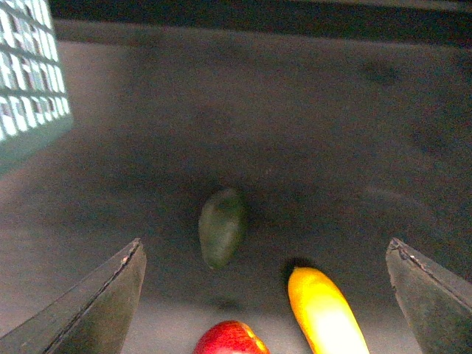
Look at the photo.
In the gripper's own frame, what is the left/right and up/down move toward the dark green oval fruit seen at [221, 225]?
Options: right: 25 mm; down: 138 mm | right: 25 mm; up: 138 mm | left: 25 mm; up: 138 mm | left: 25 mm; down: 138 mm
left: 25 mm; down: 138 mm
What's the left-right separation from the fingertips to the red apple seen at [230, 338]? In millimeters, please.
Left: 14 mm
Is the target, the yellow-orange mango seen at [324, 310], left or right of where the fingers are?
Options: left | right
right
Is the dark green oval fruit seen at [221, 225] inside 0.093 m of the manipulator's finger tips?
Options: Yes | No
No
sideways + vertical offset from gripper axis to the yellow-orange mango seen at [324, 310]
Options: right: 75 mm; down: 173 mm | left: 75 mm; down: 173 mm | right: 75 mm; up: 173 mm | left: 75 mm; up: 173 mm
right: 75 mm; down: 173 mm
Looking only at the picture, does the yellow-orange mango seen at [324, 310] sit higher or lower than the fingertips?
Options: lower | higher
lower
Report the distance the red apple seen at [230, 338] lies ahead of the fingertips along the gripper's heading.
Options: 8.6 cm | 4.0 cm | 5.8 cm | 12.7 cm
8.6 cm
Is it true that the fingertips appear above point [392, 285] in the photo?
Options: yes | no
yes
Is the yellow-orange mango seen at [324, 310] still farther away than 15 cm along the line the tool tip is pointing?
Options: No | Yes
No
